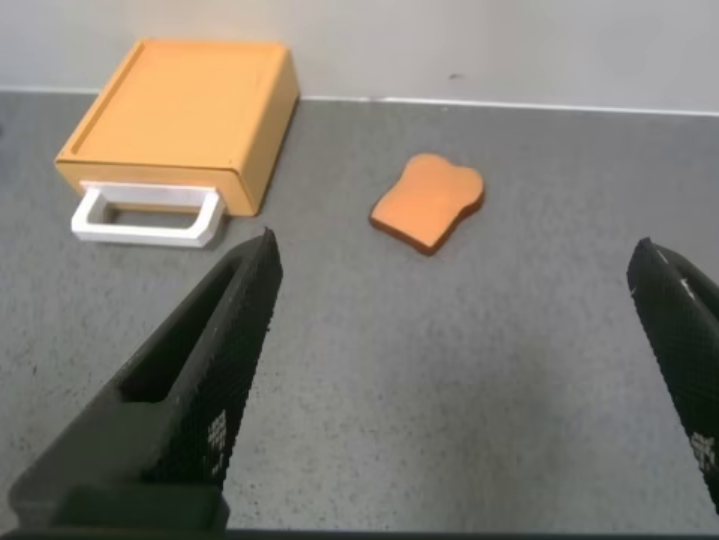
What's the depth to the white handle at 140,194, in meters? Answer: 0.510 m from the camera.
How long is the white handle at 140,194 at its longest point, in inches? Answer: Looks like 6.0 in.
